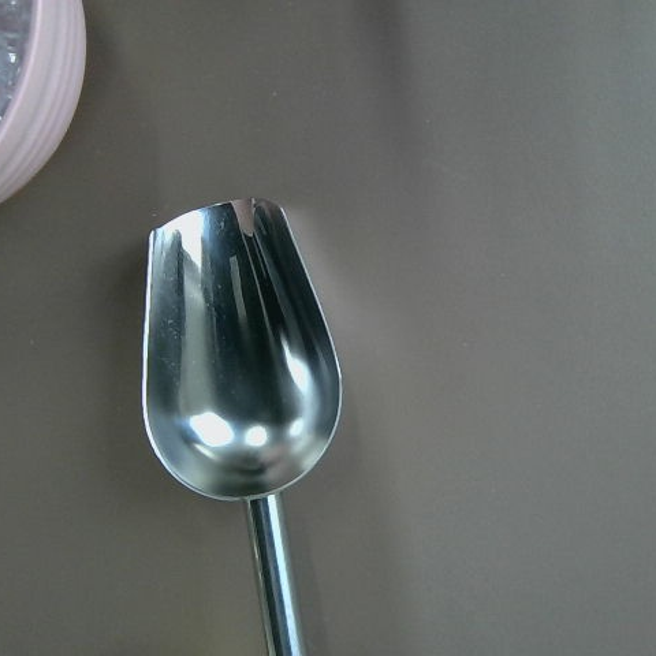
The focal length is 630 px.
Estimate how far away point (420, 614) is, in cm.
33.6
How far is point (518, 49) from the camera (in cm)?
30.8
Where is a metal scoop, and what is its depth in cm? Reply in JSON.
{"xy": [242, 376], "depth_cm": 31.1}
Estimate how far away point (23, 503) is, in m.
0.357
